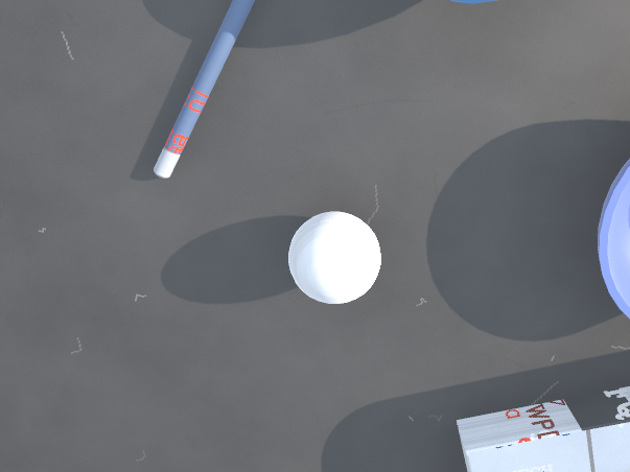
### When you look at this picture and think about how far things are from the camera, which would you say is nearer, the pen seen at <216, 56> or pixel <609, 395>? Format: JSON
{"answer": "pen seen at <216, 56>"}

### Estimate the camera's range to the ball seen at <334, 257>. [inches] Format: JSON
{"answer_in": 8.1}

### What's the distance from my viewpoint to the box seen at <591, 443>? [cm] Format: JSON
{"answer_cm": 24.7}

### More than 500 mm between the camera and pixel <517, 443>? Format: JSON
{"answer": false}

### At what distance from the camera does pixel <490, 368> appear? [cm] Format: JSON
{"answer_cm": 26.1}

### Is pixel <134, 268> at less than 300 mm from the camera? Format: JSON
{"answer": true}

